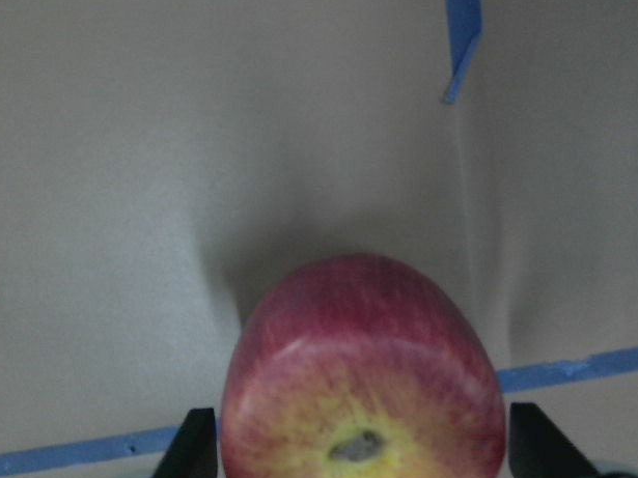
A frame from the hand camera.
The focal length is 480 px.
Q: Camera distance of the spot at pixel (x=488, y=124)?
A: 149 mm.
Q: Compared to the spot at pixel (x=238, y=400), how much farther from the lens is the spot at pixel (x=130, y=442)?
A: 70 mm.
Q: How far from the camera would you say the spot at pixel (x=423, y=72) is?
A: 144 mm.
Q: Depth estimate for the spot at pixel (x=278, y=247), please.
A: 159 mm.
